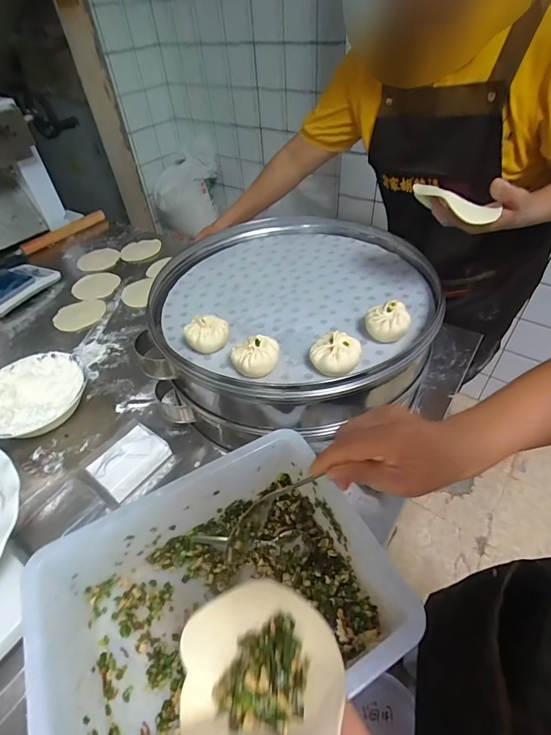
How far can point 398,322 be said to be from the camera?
0.541 m

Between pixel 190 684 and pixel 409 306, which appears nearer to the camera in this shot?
pixel 190 684

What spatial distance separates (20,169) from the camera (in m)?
1.058

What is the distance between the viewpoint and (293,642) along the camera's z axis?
11.36 inches

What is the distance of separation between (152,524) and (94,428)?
0.278m

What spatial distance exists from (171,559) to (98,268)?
86.9cm

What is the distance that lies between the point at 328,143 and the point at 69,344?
2.419 feet

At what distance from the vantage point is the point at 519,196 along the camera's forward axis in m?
0.509

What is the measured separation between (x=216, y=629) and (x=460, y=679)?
1.125 feet

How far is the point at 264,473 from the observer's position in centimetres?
54.4

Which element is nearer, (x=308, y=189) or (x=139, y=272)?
(x=139, y=272)

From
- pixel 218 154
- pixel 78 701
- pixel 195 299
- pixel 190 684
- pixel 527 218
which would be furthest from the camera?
pixel 218 154

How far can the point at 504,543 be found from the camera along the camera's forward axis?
1220mm

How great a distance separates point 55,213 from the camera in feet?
3.950

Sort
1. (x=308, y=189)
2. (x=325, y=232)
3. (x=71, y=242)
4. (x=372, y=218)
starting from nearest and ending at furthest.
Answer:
(x=325, y=232) → (x=71, y=242) → (x=372, y=218) → (x=308, y=189)

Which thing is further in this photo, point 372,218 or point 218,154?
point 218,154

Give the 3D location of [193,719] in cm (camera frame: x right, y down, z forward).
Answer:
(-5.8, 25.0, 26.4)

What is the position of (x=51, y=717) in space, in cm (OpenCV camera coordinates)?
(-20.3, 31.6, 33.7)

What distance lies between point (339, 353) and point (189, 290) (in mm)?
335

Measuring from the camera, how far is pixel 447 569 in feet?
3.845

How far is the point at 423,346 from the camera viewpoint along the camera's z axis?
0.519m

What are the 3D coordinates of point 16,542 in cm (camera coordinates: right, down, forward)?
(-36.5, 24.6, 52.5)

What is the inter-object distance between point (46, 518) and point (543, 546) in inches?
56.29
